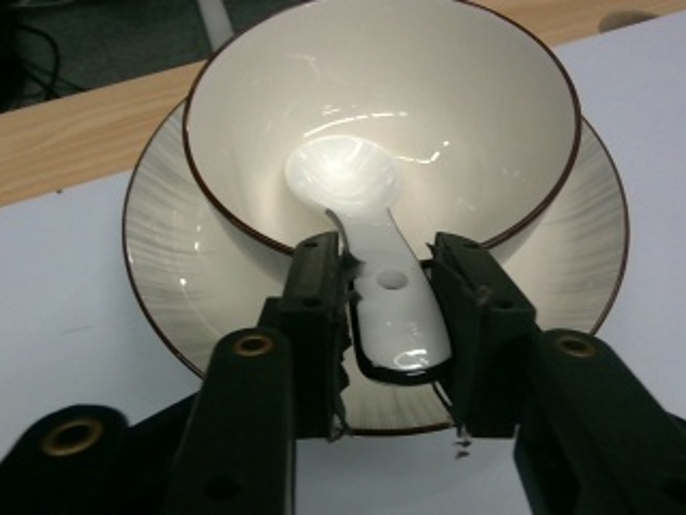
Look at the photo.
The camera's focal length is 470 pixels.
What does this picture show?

A dark gripper has a white spoon's handle between its jaws, with the spoon's head over a brown-rimmed white bowl that sits on a matching plate.

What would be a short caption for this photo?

Gripper with spoon over bowl and plate

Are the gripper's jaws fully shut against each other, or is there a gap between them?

There is a gap between the jaws, with a white spoon's handle in it.

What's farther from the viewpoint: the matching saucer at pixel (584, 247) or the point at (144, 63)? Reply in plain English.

When the matching saucer at pixel (584, 247) and the point at (144, 63) are compared by camera distance, the farther is the point at (144, 63).

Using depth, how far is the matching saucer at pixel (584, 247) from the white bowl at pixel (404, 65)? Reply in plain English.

Measured point to point, the matching saucer at pixel (584, 247) and the white bowl at pixel (404, 65) are 3.6 inches apart.

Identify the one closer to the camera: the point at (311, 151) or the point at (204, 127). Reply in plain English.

Checking the point at (311, 151) against the point at (204, 127), the one with less depth is the point at (204, 127).

